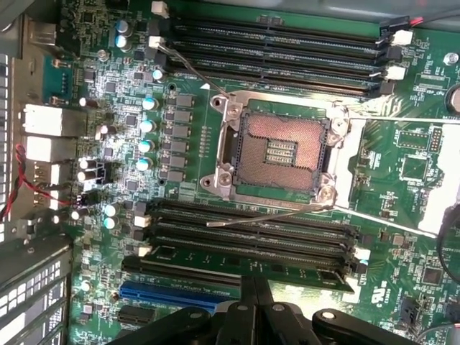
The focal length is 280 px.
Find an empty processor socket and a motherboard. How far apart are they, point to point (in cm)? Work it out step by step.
Empty processor socket: at (277, 147), depth ≈ 19.6 cm
Motherboard: at (108, 144), depth ≈ 20.2 cm
Gap across the image ≈ 11.9 cm
Depth gap = 20.2 - 19.6 = 0.6 cm
Straight-line distance = √(gap across the image² + depth gap²) = √(11.9² + 0.6²) = 11.9 cm
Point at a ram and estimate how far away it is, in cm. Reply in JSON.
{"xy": [244, 265], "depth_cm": 19.2}
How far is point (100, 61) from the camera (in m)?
0.195
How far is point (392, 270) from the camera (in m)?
0.202
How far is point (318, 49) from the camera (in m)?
0.183
